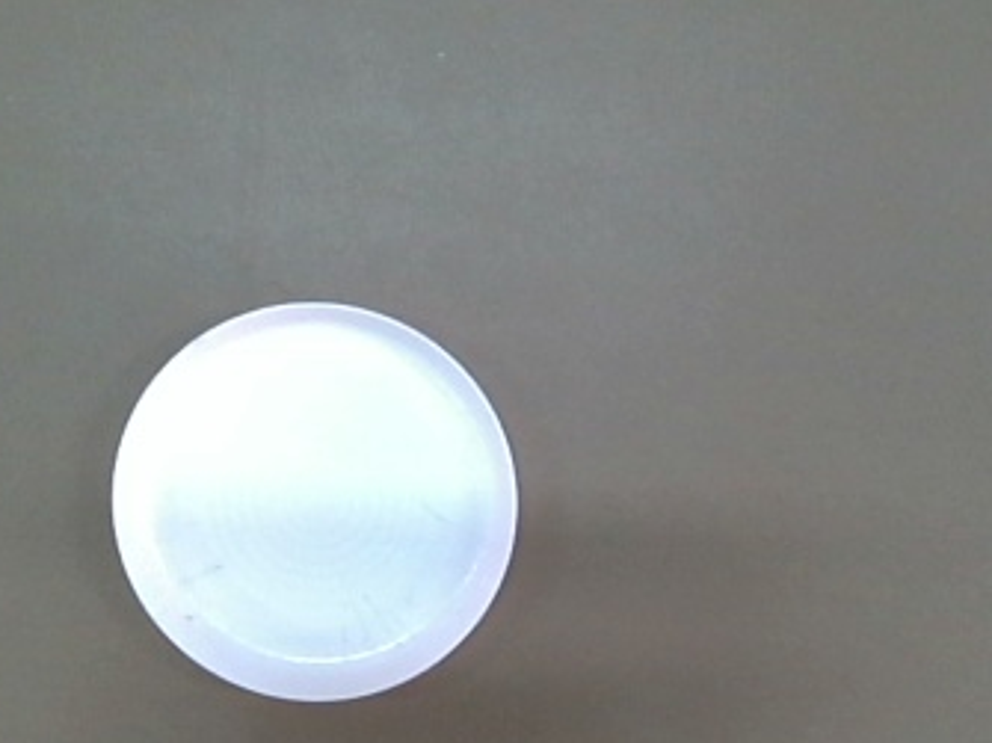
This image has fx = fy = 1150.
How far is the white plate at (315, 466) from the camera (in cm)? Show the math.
Physical size: about 18.4 cm
Opposite edges: (172, 360), (457, 645)
Size in the image = sqrt((457 - 172)^2 + (645 - 360)^2) = 403 px
Distance from the camera = focal length * physical size / size in the image = 1150 * 18.4 / 403 = 52.5 cm
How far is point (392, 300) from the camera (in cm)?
52.4
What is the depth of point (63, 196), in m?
0.514
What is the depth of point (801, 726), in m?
0.561
